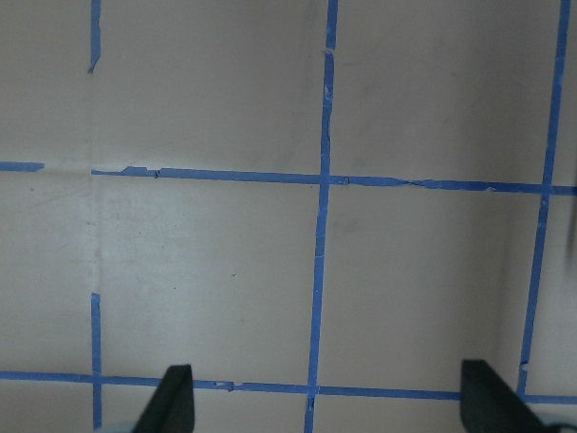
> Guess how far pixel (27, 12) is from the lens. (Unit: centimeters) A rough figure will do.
The depth is 45 cm.
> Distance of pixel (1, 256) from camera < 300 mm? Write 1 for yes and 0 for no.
0
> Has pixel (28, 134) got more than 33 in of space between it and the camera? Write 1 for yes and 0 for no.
0
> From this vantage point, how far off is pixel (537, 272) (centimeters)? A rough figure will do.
Around 48 cm.
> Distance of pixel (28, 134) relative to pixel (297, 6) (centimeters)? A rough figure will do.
approx 31 cm
